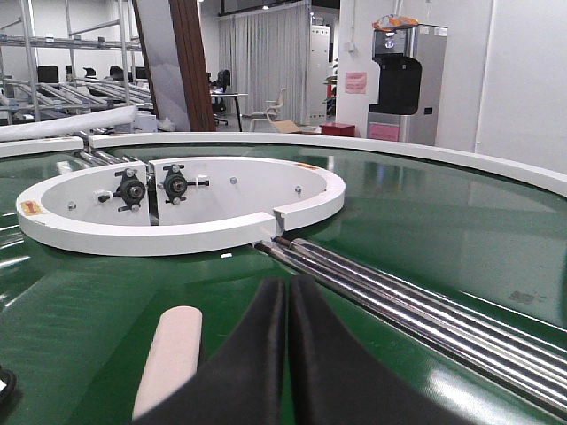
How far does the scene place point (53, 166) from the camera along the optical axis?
1.25 m

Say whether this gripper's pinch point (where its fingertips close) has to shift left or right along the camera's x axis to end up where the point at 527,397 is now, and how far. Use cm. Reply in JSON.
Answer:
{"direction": "right", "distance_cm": 20.4}

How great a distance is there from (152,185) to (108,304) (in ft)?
2.09

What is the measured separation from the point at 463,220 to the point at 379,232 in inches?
7.13

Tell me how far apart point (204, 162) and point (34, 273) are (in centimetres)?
63.1

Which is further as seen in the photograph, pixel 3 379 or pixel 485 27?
pixel 485 27

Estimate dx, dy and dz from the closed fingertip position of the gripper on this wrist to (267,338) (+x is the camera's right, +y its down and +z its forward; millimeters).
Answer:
(-3, -3, -36)

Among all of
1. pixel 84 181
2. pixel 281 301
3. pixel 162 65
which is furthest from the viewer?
pixel 162 65

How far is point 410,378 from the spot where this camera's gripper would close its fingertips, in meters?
0.32

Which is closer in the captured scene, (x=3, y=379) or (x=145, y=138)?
(x=3, y=379)

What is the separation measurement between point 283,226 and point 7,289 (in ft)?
1.28

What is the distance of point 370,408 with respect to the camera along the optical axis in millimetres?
61

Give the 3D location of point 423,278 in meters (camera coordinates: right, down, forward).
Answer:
(0.188, 0.109, 0.589)

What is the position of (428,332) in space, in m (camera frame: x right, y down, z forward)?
(0.151, 0.141, 0.460)

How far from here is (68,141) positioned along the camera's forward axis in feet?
4.83

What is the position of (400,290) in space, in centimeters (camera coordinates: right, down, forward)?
(14.6, 11.7, 55.0)

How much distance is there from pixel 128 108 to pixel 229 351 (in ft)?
6.74

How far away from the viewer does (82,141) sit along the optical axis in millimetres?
1496

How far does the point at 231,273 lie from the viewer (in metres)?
0.59

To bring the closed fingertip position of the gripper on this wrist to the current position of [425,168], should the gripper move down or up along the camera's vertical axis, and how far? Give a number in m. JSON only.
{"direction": "up", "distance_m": 0.115}

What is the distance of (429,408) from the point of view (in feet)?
0.20

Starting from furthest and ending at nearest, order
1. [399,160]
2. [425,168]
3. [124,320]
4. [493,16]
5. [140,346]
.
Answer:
[493,16] → [399,160] → [425,168] → [124,320] → [140,346]

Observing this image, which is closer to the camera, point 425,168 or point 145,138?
point 425,168

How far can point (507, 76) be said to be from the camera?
3.25 meters

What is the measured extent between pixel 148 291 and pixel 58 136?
1.54 metres

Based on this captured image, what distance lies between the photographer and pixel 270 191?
1145 millimetres

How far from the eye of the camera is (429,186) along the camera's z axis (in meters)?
1.08
